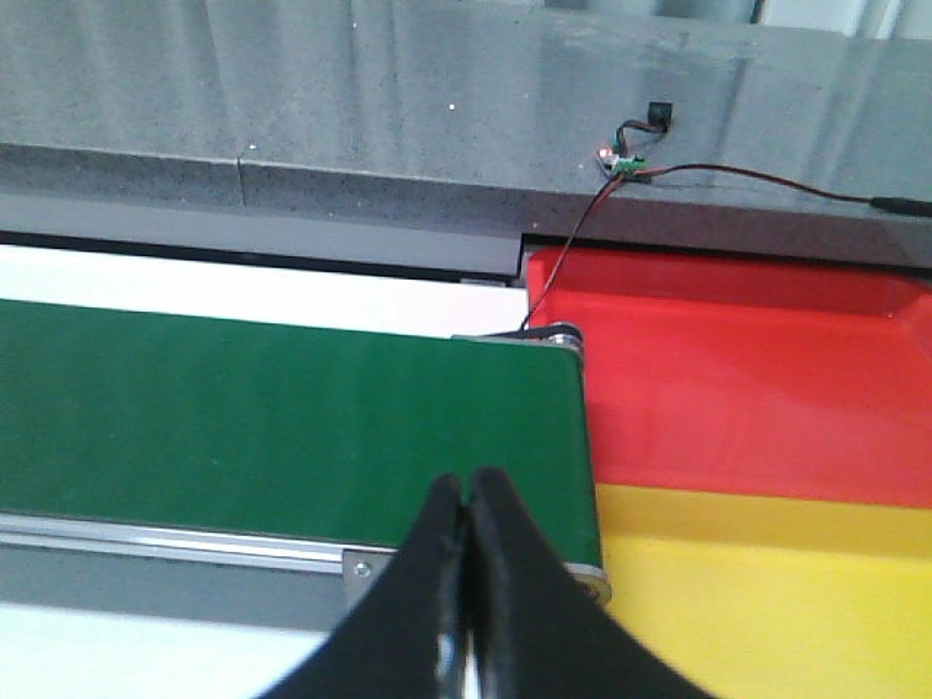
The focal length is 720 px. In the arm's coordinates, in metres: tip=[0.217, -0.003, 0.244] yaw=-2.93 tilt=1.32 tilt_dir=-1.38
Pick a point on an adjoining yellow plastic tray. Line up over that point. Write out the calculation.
Adjoining yellow plastic tray: pixel (768, 597)
Going straight down, the gripper lands: below the picture
Offset right in the picture ≈ 0.164 m
Offset up in the picture ≈ 0.152 m
Picture right, in the arm's axes = (cos(yaw), sin(yaw)) = (cos(-2.93), sin(-2.93)) = (-0.978, -0.210)
Picture up, in the arm's axes = (-sin(yaw), cos(yaw)) = (0.210, -0.978)
Move = offset right * picture right + offset up * picture up = 0.164 * (-0.978, -0.210) + 0.152 * (0.210, -0.978) = (-0.128, -0.183) m
Goal = tip + move = (0.217, -0.003) + (-0.128, -0.183) = (0.089, -0.186) m
Distance to move = sqrt((-0.128)^2 + (-0.183)^2) = 0.223 m
Lined up to begin with (within 0.02 m)? 0.223 >= 0.02, so no
